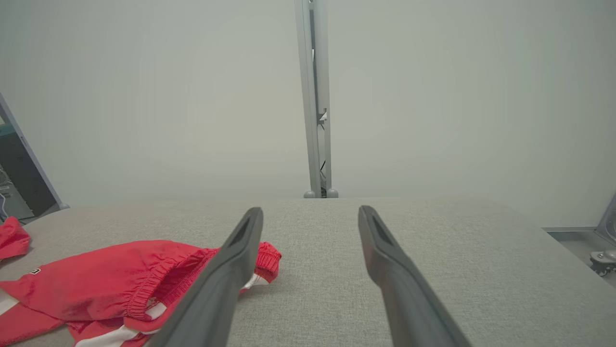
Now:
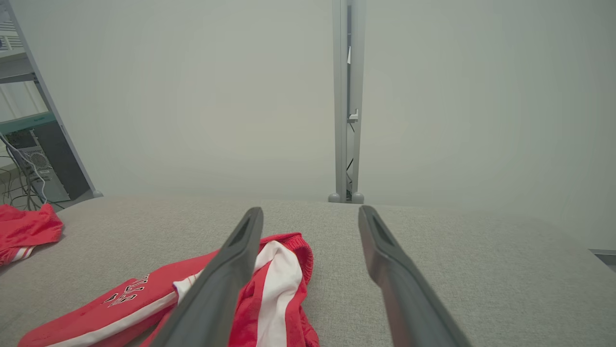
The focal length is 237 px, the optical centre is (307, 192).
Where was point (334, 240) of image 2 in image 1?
[306, 231]
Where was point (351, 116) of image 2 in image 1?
[322, 118]
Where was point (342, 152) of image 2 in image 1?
[314, 150]
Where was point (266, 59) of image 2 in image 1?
[234, 62]
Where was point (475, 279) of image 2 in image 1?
[433, 255]
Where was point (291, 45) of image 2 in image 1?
[258, 48]
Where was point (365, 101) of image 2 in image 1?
[332, 101]
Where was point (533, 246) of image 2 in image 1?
[485, 223]
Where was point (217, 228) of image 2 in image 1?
[192, 228]
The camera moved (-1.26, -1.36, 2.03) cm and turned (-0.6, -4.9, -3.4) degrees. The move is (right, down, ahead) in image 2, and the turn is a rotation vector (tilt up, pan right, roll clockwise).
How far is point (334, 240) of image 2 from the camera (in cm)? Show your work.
In image 1: (306, 231)
Lens distortion: small
With the camera's turn undone = (306, 231) rotated by (0.6, 4.9, 3.4) degrees = (324, 229)
Parallax in y = 229 - 240 = -11 px
Pixels from centre = 229 - 192 = 37 px
Depth = (focal length * move down - pixels from centre * move ahead) / parallax = (237 * (-1.36) - 37 * 2.03) / (-11) = (-322.32 - 75.11) / (-11) = -397.43 / (-11) = 36.1 cm
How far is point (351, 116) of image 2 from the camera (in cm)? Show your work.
In image 1: (322, 118)
Lens distortion: small
With the camera's turn undone = (322, 118) rotated by (0.6, 4.9, 3.4) degrees = (347, 116)
Parallax in x = 347 - 351 = -4 px, too small to triangulate
Estimated depth ≈ 67.9 cm
